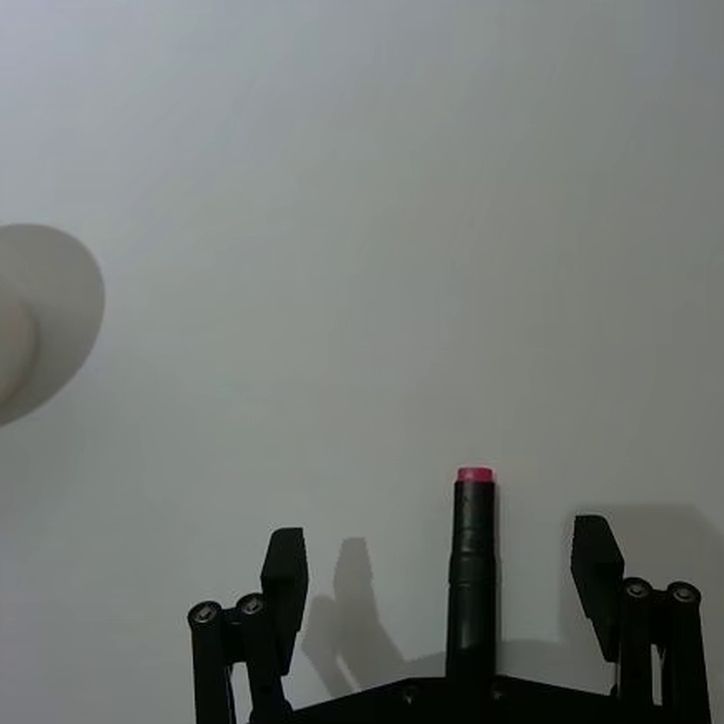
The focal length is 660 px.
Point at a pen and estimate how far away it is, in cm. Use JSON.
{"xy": [471, 568], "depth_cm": 20.8}
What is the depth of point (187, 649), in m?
0.216
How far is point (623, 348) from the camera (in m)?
0.250
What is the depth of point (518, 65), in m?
0.307
